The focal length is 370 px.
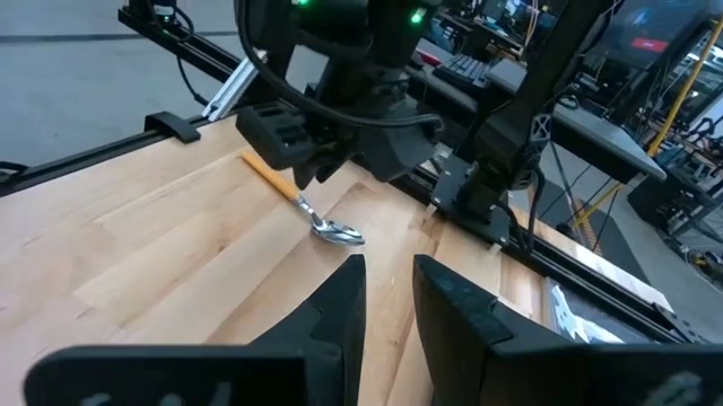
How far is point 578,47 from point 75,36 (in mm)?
2653

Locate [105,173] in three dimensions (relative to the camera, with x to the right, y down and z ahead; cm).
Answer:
(-23.9, -3.0, 33.8)

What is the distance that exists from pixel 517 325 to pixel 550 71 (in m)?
0.430

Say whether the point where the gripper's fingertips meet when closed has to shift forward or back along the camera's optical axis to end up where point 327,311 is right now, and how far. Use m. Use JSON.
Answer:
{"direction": "back", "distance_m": 0.040}

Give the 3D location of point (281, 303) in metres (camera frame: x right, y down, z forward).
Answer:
(-0.067, 0.084, 0.308)

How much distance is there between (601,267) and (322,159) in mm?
557

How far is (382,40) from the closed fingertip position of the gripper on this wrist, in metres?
0.191

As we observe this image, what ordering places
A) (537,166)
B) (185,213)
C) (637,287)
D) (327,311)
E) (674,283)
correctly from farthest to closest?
(674,283), (637,287), (537,166), (185,213), (327,311)

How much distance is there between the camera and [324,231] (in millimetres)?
391

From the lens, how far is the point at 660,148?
388.4 centimetres

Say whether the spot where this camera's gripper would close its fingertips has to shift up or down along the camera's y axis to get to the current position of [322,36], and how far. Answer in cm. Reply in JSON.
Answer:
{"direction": "up", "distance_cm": 12.6}

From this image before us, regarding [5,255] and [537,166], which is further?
[537,166]

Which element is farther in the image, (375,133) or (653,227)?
(653,227)

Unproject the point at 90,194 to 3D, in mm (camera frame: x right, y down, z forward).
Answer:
(-234, -9, 313)

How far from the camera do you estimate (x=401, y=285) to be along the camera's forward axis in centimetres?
38.7

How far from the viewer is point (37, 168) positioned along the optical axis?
0.311m

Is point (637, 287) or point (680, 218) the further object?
point (680, 218)

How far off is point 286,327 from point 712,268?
4.623 meters

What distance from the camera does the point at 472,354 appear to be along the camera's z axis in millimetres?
64

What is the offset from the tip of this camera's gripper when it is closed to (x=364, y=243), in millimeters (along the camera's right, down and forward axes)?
(-7, 24, 299)

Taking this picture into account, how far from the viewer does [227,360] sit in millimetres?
34

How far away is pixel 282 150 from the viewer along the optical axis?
0.249 m

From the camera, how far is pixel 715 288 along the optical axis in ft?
10.424

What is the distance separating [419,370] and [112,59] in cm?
247.3

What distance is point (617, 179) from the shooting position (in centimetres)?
84.1

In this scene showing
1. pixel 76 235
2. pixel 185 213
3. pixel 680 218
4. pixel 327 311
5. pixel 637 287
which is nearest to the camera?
pixel 327 311

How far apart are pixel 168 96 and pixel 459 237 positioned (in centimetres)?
201.7
